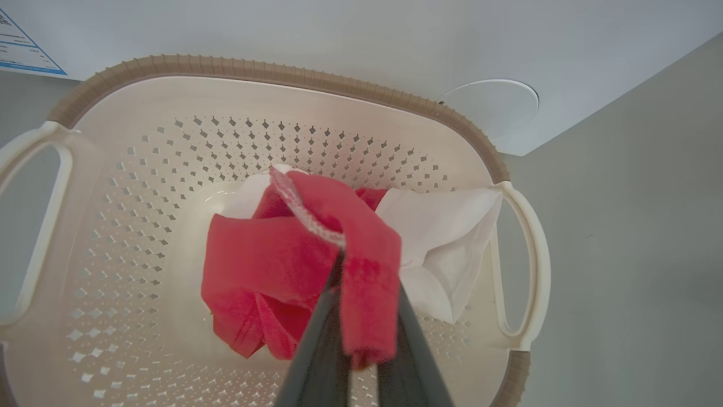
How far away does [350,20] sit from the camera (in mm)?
220

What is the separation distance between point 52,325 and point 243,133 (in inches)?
7.68

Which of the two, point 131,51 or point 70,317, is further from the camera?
point 131,51

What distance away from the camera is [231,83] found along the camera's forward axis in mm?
216

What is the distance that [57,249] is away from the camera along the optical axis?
17.7 cm

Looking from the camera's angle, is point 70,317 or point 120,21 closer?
point 70,317

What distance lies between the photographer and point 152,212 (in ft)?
0.88

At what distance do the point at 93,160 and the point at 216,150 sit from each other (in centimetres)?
9.9

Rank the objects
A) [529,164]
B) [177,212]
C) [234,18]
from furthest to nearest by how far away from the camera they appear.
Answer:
[529,164]
[177,212]
[234,18]

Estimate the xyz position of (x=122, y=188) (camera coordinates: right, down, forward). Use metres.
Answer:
(-0.202, -0.013, 0.234)

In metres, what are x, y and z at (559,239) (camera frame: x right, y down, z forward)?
(0.313, 0.057, 0.432)

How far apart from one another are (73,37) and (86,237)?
185 millimetres

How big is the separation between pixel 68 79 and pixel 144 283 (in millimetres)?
252

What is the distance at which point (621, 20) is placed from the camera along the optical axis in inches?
7.88

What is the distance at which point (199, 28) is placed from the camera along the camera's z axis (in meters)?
0.23

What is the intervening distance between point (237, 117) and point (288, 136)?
0.05 meters

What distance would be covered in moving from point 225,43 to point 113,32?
3.77 inches

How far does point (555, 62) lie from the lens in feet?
0.80

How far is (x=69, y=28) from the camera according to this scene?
232 mm

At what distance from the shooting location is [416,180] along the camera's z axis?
27.5 cm

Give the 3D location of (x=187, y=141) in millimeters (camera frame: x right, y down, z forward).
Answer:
(-162, -57, 263)

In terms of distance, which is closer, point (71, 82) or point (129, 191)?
point (129, 191)

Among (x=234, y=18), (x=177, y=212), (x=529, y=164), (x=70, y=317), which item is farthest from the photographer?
(x=529, y=164)
